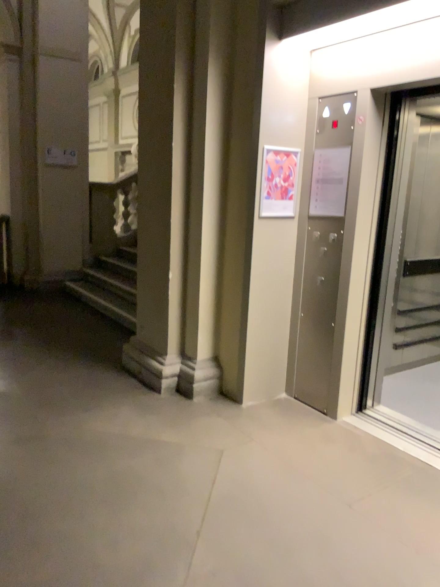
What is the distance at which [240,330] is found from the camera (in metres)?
3.43

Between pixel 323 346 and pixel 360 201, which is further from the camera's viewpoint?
pixel 323 346

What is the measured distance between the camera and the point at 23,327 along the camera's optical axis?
4.91 m

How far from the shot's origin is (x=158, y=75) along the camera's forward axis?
345 centimetres

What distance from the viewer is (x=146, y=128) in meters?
3.52

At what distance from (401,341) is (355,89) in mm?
2181

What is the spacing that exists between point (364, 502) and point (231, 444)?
2.70 feet

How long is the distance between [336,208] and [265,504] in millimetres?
1826

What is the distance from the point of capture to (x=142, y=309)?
12.6ft

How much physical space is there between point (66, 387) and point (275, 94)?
2529mm

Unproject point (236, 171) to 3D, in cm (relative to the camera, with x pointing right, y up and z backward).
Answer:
(12, 79, -338)

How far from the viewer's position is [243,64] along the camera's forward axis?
10.5 feet

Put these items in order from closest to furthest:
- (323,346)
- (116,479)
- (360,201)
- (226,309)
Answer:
(116,479) < (360,201) < (323,346) < (226,309)

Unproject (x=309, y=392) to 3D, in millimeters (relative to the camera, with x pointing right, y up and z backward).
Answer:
(644, -749, -3494)

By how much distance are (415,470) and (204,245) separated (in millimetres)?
1919

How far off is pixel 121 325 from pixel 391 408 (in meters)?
2.70

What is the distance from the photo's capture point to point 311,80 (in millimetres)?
3219

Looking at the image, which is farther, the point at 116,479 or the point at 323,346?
the point at 323,346

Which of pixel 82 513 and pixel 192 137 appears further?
pixel 192 137

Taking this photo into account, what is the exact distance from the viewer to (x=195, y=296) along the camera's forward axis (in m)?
3.54

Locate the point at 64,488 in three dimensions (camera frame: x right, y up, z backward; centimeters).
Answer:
(-76, -99, -241)

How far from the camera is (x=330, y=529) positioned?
222cm

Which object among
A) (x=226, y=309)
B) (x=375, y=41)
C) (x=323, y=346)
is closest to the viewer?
(x=375, y=41)
